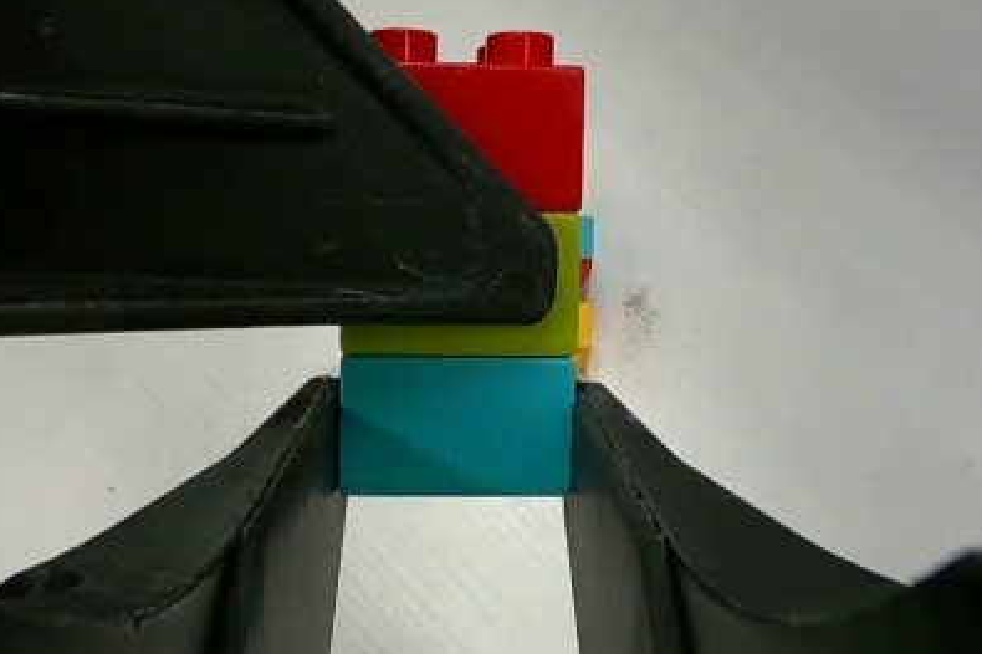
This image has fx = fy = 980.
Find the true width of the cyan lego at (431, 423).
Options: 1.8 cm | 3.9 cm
1.8 cm
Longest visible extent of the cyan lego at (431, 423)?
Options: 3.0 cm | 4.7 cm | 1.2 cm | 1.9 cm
3.0 cm
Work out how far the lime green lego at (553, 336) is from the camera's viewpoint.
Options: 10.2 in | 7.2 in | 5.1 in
5.1 in
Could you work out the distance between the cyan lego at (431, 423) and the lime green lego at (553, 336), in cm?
2.0 cm
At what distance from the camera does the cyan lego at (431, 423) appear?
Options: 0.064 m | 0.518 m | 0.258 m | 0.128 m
0.128 m
